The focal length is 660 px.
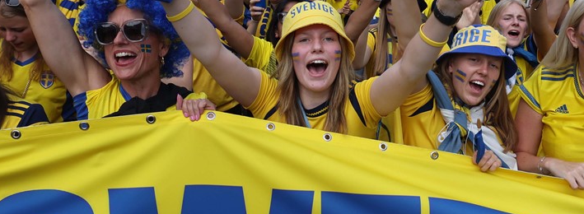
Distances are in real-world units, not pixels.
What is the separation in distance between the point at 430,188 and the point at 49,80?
2212 millimetres

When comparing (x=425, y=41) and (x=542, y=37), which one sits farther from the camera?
(x=542, y=37)

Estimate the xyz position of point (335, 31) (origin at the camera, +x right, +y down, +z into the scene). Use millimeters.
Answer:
(199, -339, 2932)

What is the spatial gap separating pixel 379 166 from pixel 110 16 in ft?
4.85

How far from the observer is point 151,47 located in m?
3.17

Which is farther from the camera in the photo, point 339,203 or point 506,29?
point 506,29

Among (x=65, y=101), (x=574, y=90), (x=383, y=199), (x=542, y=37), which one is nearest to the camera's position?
(x=383, y=199)

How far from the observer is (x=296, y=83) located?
3016 mm

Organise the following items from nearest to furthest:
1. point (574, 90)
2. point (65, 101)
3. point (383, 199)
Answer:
point (383, 199) < point (574, 90) < point (65, 101)

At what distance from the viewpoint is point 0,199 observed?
2.72 metres

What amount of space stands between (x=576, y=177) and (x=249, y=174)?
1295 mm

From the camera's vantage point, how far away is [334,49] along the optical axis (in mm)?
2923

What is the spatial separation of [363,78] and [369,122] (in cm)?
141

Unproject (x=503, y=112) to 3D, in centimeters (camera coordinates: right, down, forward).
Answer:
(102, 3, 308)

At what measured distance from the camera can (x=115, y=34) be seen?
308cm

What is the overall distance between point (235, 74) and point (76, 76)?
2.88 ft

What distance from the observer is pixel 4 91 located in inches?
124

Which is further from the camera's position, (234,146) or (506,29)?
(506,29)

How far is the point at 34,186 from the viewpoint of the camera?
271 cm

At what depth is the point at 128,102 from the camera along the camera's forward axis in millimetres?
3049

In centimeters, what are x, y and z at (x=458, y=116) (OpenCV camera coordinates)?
(75, 4, 288)

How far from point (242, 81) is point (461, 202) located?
109 cm

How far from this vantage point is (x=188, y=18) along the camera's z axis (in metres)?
2.73
